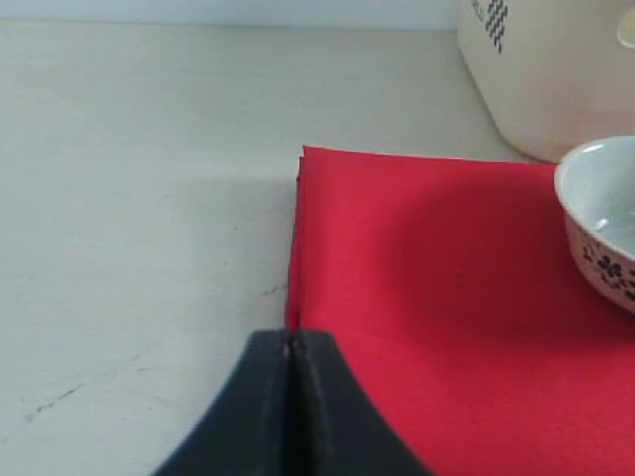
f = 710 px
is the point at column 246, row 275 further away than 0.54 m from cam Nope
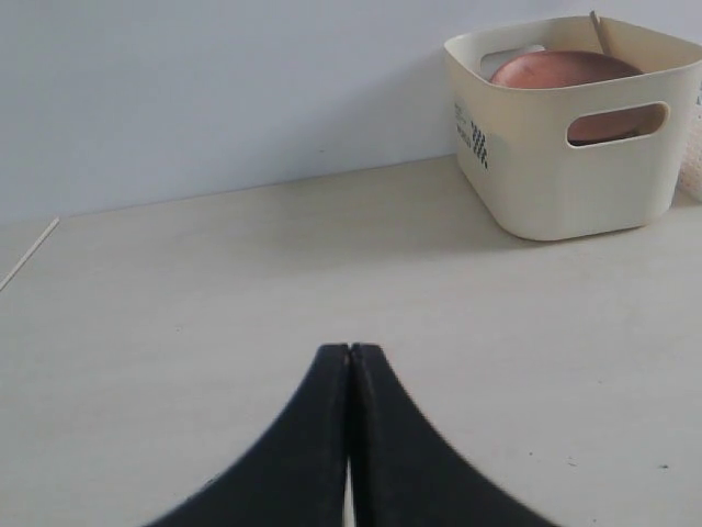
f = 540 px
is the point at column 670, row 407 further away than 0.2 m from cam Yep
